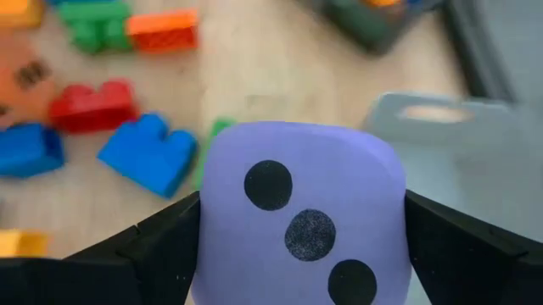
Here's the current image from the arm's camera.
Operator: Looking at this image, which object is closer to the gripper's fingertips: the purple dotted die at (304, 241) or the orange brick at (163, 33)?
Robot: the purple dotted die
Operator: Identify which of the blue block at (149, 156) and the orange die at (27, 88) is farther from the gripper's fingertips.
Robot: the orange die
